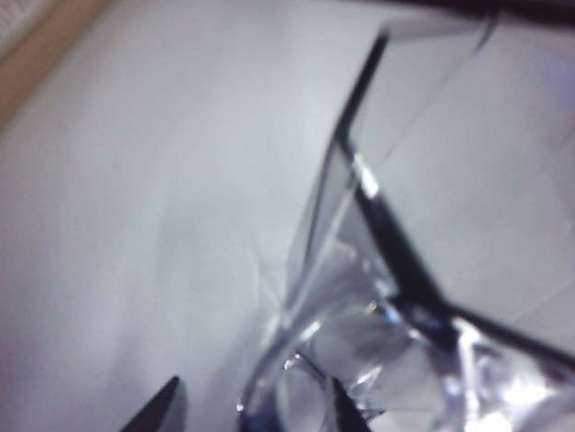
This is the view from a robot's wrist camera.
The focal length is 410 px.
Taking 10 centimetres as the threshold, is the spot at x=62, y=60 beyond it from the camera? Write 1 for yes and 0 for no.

1

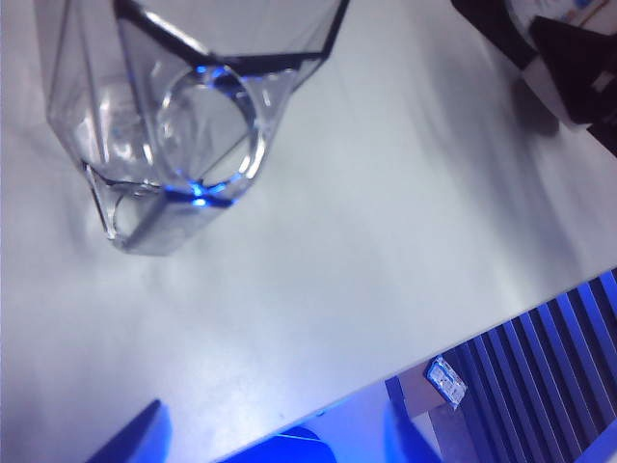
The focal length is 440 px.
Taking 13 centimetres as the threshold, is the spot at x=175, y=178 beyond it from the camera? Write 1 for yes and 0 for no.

0

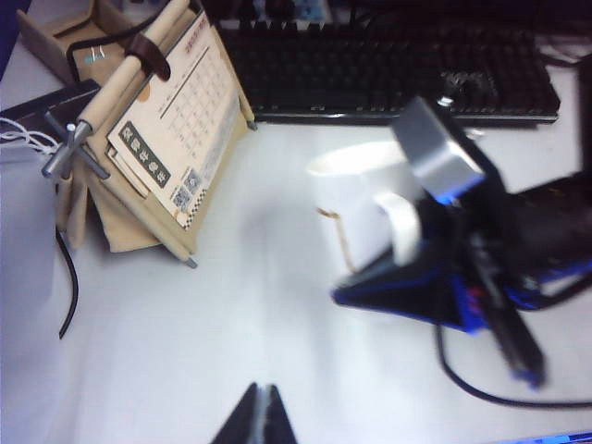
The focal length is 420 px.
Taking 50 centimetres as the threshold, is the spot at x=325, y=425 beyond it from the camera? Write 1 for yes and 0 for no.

0

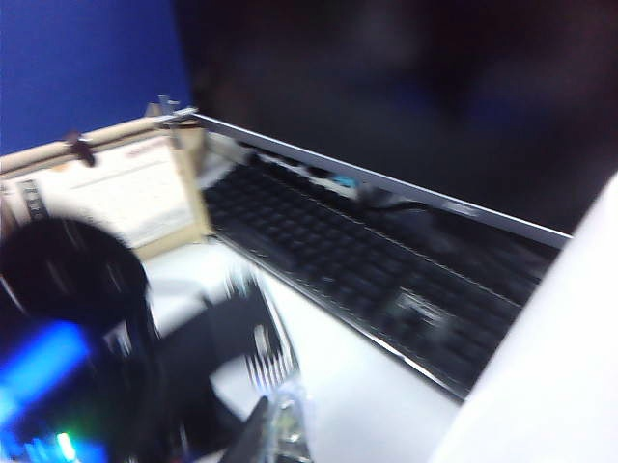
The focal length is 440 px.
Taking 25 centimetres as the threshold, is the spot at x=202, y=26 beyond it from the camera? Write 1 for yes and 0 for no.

1

